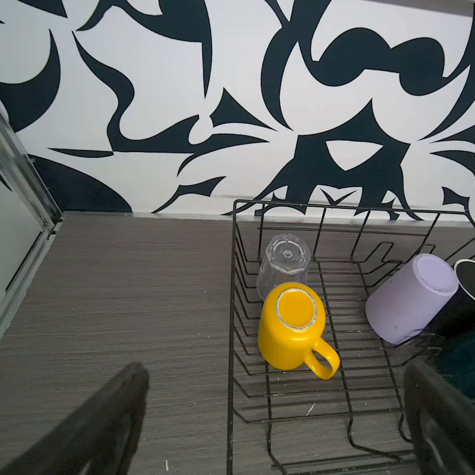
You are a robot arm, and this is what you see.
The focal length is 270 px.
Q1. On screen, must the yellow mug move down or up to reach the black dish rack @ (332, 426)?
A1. down

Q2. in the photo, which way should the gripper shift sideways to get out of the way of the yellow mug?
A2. left

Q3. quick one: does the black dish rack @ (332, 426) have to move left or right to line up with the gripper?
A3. left

